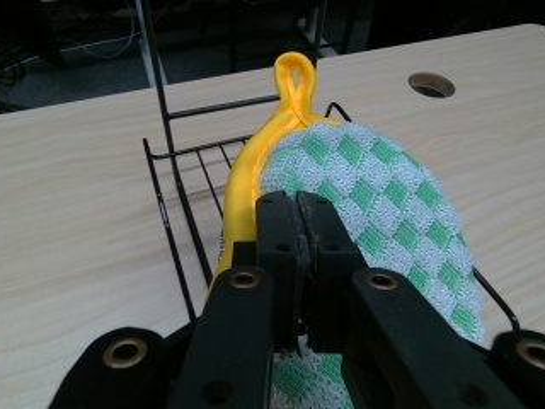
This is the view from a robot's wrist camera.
In the actual world, the point at (x=326, y=375) is how far from the point at (x=62, y=290)? Answer in a sentence.
The direct distance between the point at (x=326, y=375) and the point at (x=62, y=290) works out to 7.7 inches.
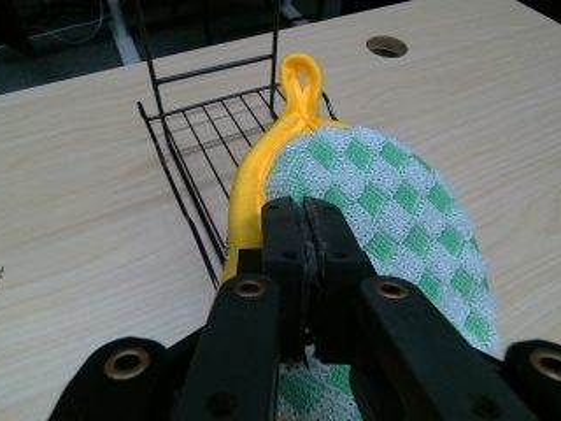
In the actual world, the point at (x=111, y=258) is how far from the point at (x=151, y=27)? Answer in a sentence.
The direct distance between the point at (x=111, y=258) and the point at (x=151, y=27) works out to 64.8 inches.
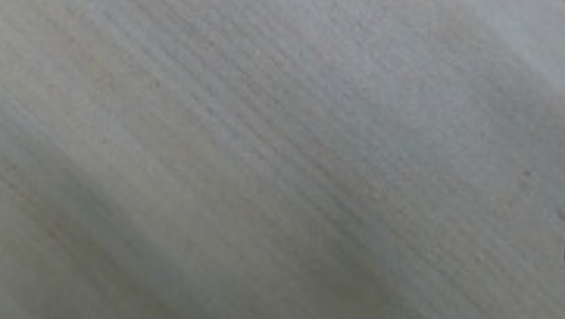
In the actual world, the point at (x=476, y=86) is how far from the point at (x=60, y=273)? Answer in a sentence.
The direct distance between the point at (x=476, y=86) and the point at (x=60, y=273) works out to 3.4 inches.
